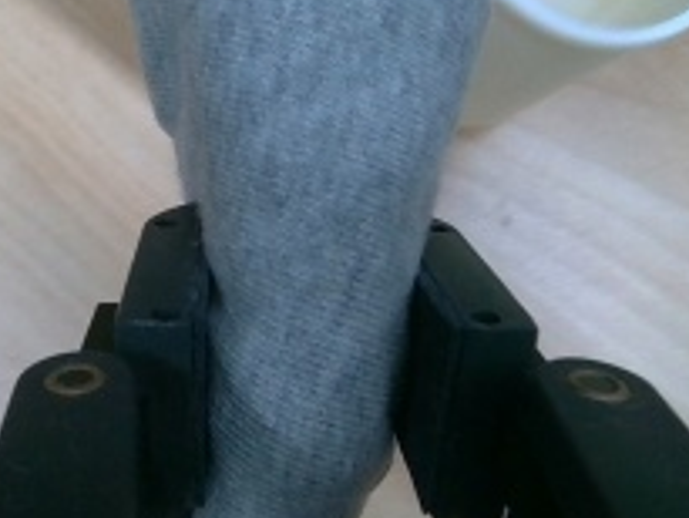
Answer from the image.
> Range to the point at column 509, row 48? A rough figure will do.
0.15 metres
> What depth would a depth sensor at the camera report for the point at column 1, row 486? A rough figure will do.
0.05 metres
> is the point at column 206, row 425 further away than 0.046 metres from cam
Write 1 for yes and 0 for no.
1
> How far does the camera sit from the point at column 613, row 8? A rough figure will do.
0.21 metres
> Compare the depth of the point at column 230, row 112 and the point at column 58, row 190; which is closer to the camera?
the point at column 230, row 112
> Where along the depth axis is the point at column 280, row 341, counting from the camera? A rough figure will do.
0.08 metres
